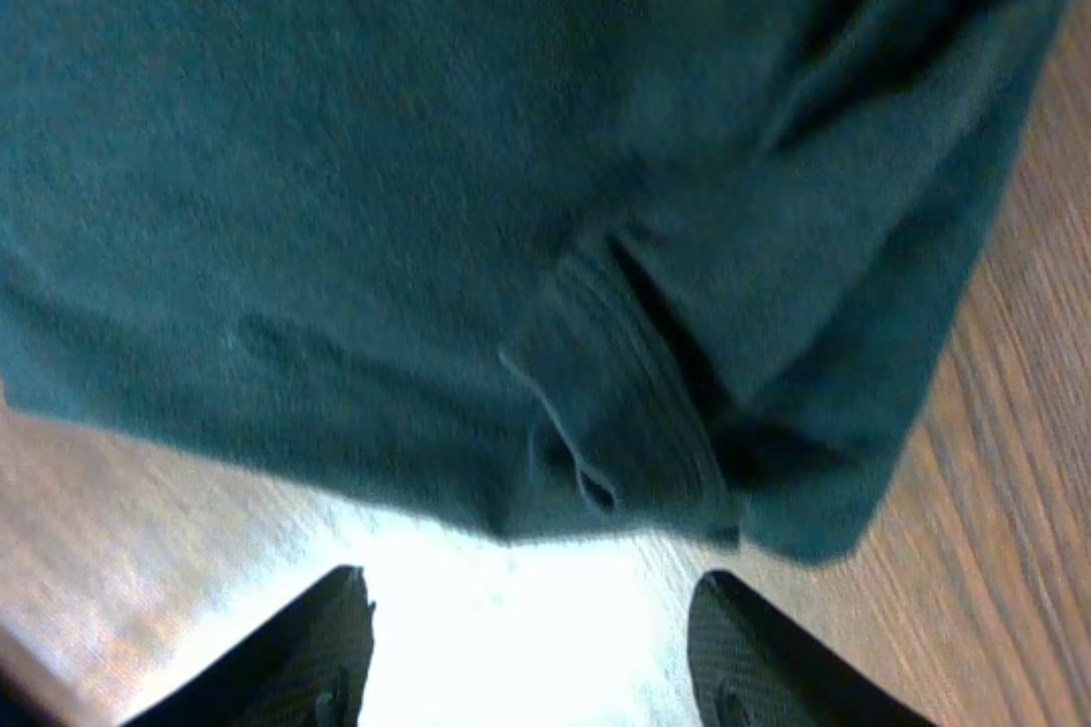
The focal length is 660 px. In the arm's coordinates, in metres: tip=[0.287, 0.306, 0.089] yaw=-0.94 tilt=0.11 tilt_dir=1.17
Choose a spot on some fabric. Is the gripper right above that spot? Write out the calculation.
Fabric: pixel (506, 263)
Where the gripper would land: (549, 394)
Error right in the image ≈ -0.012 m
Error up in the image ≈ 0.032 m
Image right, in the arm's axes = (cos(yaw), sin(yaw)) = (cos(-0.94), sin(-0.94)) = (0.590, -0.808)
Image up, in the arm's axes = (-sin(yaw), cos(yaw)) = (0.808, 0.590)
Move = error right * image right + error up * image up = -0.012 * (0.590, -0.808) + 0.032 * (0.808, 0.590) = (0.019, 0.029) m
Target = tip + move = (0.287, 0.306) + (0.019, 0.029) = (0.306, 0.335) m
Length of the move = sqrt(0.019^2 + 0.029^2) = 0.035 m
Lined up (within 0.02 m)? 0.035 >= 0.02, so no
